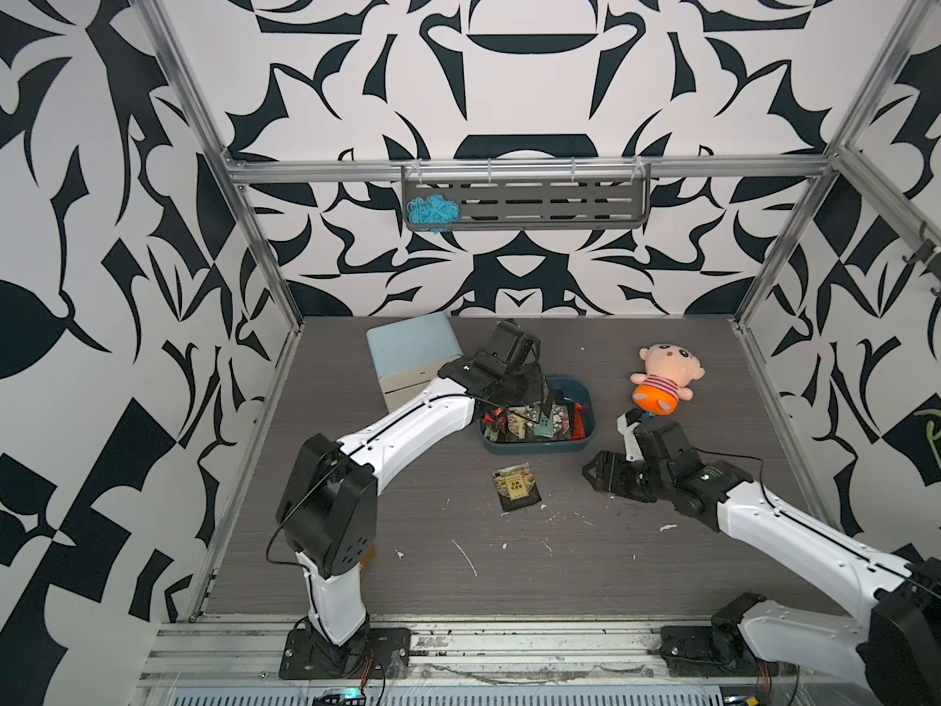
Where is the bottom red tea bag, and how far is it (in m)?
(578, 433), 0.996 m
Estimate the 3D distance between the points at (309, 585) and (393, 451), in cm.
20.0
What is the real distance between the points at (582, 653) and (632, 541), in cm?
20.9
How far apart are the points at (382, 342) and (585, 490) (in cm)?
50.3
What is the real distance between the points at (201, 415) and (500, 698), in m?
0.723
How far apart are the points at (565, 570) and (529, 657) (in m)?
0.153
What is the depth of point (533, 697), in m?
0.719
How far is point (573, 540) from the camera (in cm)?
87.4
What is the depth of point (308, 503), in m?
0.502
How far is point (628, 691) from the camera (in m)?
0.724
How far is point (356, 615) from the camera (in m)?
0.638
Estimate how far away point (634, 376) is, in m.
1.049
